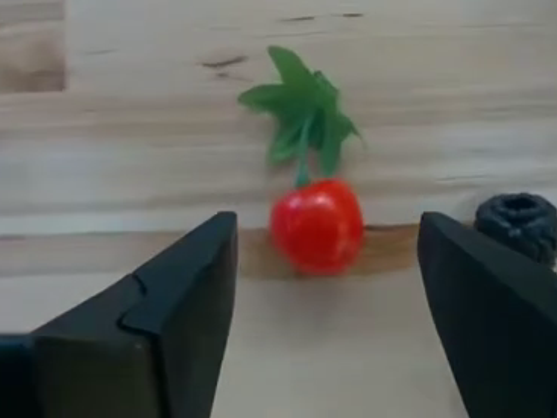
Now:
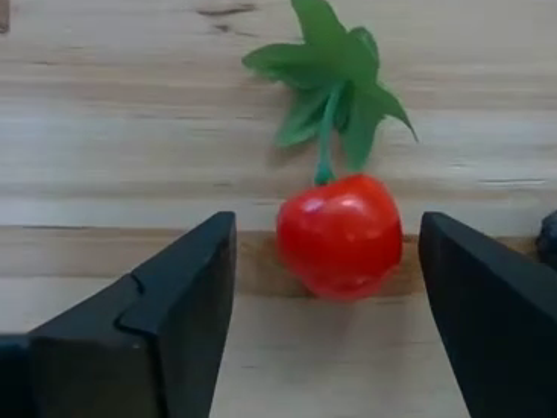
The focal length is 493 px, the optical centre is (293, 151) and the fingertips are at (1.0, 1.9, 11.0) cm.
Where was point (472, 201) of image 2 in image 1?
[423, 195]
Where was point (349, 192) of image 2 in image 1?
[321, 193]
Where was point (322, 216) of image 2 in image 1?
[302, 213]
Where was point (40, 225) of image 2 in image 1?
[90, 232]
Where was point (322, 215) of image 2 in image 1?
[302, 212]
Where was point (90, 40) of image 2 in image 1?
[124, 91]
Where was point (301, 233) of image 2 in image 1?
[287, 226]
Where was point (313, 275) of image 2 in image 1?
[299, 260]
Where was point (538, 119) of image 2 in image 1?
[472, 128]
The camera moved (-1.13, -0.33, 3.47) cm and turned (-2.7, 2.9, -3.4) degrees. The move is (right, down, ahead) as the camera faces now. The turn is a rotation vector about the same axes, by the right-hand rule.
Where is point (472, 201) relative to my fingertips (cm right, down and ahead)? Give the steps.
Same point in image 1: (423, 195)
Lens distortion: small
With the camera's turn undone = (423, 195) rotated by (2.7, -2.9, 3.4) degrees = (394, 178)
Disparity in x = 394 - 472 = -78 px
Pixels from centre = 394 - 293 = 101 px
Depth = (focal length * move right - pixels from centre * move ahead) / disparity = (493 * (-1.13) - 101 * 3.47) / (-78) = (-557.09 - 350.47) / (-78) = -907.56 / (-78) = 11.6 cm
Right of the camera = (x - centre x) * depth / focal length = (472 - 293) * 11.6 / 493 = 4.2 cm
Down from the camera = (y - centre y) * depth / focal length = (201 - 151) * 11.6 / 493 = 1.2 cm
Offset = (right, down, depth) - fingertips = (4.2, 1.2, 11.6) - (1.0, 1.9, 11.0) = (3.2, -0.7, 0.6) cm
Is that point where the fingertips would close? maybe
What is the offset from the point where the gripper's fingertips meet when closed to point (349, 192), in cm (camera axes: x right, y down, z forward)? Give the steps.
Same point in image 1: (321, 193)
Lens distortion: small
With the camera's turn undone = (321, 193) rotated by (2.7, -2.9, 3.4) degrees = (294, 170)
Disparity in x = 294 - 349 = -55 px
Pixels from centre = 294 - 293 = 1 px
Depth = (focal length * move right - pixels from centre * move ahead) / disparity = (493 * (-1.13) - 1 * 3.47) / (-55) = (-557.09 - 3.47) / (-55) = -560.56 / (-55) = 10.2 cm
Right of the camera = (x - centre x) * depth / focal length = (349 - 293) * 10.2 / 493 = 1.2 cm
Down from the camera = (y - centre y) * depth / focal length = (192 - 151) * 10.2 / 493 = 0.8 cm
Offset = (right, down, depth) - fingertips = (1.2, 0.8, 10.2) - (1.0, 1.9, 11.0) = (0.2, -1.1, -0.8) cm
Is that point where the fingertips would close? maybe
